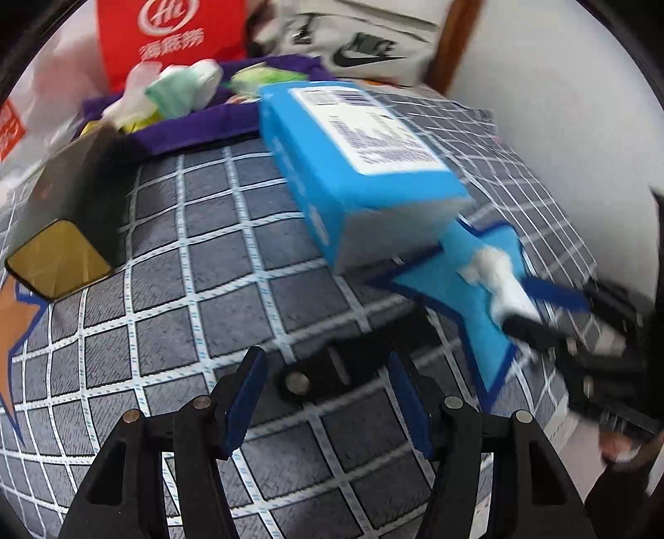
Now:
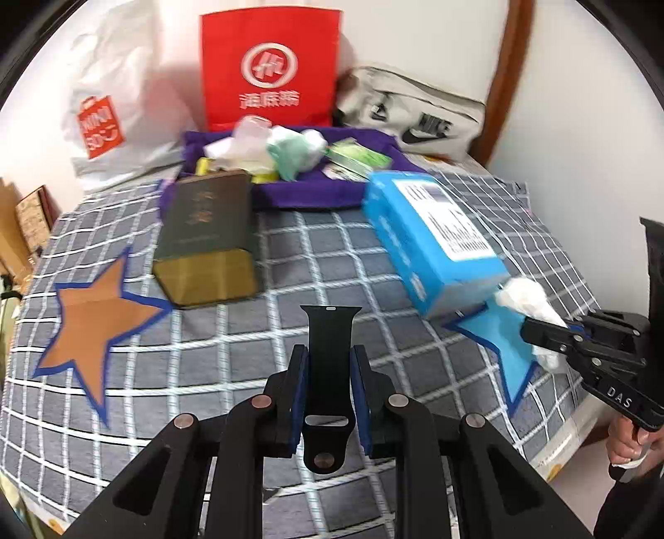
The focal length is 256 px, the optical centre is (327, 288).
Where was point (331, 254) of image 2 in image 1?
[207, 198]
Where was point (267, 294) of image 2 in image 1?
[126, 266]
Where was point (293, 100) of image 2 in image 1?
[197, 38]
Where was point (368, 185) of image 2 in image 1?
[260, 102]
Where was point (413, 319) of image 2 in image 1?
[317, 276]
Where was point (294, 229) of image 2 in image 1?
[170, 176]
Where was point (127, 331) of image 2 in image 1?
[20, 338]
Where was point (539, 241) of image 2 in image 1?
[512, 169]
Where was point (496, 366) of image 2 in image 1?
[457, 342]
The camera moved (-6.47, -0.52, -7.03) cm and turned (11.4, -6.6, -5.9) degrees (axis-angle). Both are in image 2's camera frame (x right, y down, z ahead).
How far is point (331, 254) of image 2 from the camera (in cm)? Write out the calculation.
Same point in image 1: (207, 198)
Lens distortion: too large to triangulate
Estimated depth ≈ 24.9 cm
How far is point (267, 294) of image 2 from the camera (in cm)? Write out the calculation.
Same point in image 1: (126, 266)
Lens distortion: too large to triangulate
Estimated depth ≈ 21.4 cm
